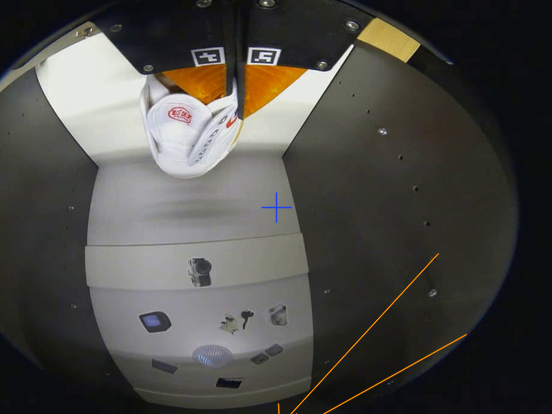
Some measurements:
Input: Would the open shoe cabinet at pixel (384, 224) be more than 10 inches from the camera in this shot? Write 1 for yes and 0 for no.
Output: 0
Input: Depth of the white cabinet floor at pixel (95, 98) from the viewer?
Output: 4.7 inches
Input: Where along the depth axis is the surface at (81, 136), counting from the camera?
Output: 6.2 inches
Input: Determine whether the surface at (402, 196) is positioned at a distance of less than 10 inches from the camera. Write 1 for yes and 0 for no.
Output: 1
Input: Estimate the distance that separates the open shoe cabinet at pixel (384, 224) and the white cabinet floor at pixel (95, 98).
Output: 13.7 inches
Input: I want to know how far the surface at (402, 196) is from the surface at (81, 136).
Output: 15.5 inches
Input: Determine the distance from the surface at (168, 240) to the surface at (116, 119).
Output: 8.1 inches
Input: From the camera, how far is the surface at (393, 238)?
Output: 6.1 inches
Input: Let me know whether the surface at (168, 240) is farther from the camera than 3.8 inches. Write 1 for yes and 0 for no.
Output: 1
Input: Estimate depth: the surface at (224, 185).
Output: 11.7 inches
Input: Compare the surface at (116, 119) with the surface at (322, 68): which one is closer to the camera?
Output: The surface at (322, 68)
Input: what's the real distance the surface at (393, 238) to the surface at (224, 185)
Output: 9.7 inches
